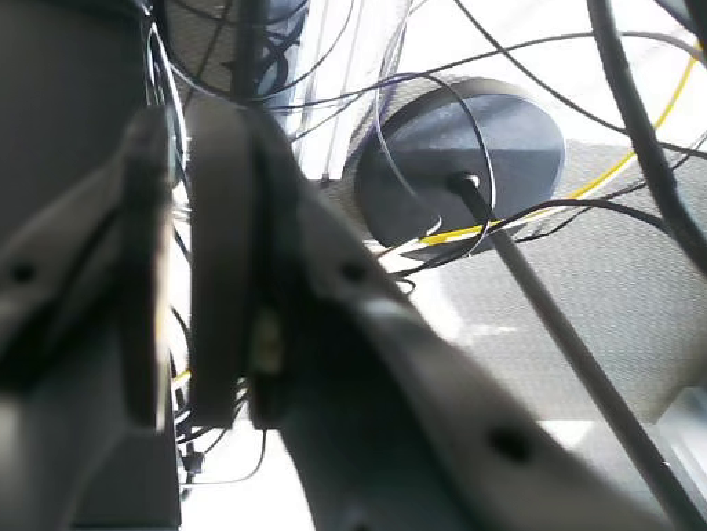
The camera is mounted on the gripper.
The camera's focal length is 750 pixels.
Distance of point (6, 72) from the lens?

~17.4 in.

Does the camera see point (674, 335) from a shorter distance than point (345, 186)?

No.

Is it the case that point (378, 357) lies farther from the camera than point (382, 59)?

No.

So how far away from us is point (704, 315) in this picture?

~45.4 in.

